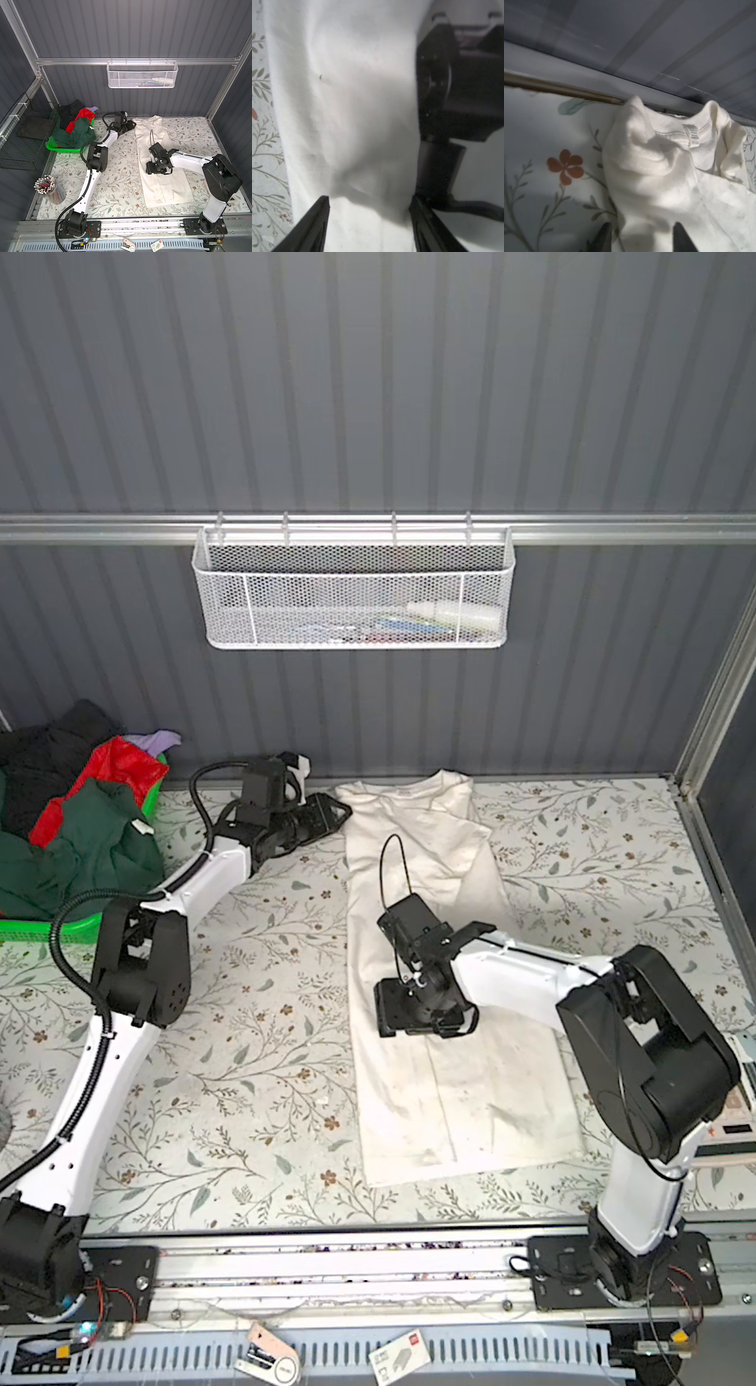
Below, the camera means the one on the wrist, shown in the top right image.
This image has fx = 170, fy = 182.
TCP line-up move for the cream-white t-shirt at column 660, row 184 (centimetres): 1.4 to the right / 1.0 up
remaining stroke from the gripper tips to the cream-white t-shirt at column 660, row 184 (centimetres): 2.7
